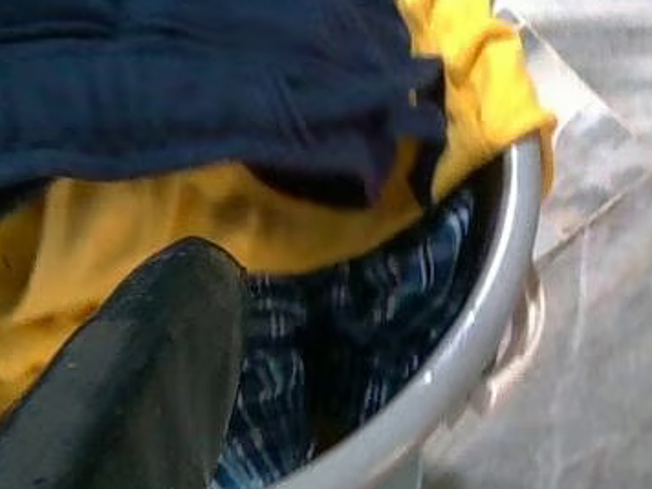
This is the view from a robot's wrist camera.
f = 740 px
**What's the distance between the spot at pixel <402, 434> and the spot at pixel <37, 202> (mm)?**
129 mm

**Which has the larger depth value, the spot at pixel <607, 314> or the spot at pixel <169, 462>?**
The spot at pixel <607, 314>

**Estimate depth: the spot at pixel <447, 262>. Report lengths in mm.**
293 mm

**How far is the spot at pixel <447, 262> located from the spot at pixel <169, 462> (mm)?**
227 mm

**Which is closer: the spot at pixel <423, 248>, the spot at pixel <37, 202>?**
The spot at pixel <37, 202>

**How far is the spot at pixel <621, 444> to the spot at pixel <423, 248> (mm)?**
625 mm

